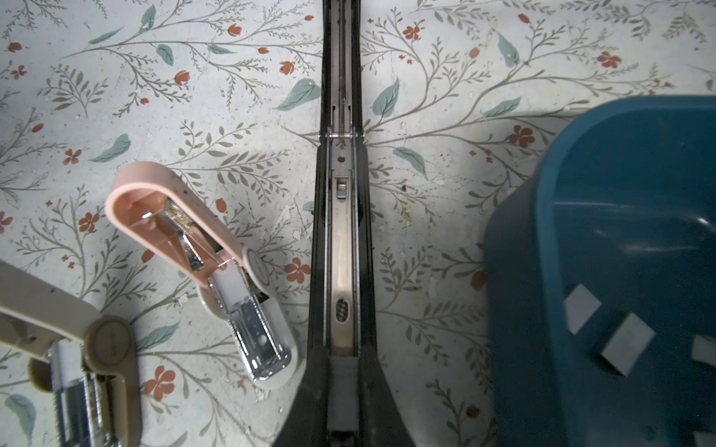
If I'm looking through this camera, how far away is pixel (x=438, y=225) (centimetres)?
15.0 cm
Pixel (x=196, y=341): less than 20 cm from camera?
yes
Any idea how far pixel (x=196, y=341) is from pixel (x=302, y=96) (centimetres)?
15.7 cm
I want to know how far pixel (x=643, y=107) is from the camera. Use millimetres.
91 mm
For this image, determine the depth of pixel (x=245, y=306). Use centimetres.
12.4 cm
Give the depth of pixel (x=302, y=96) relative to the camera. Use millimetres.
177 mm
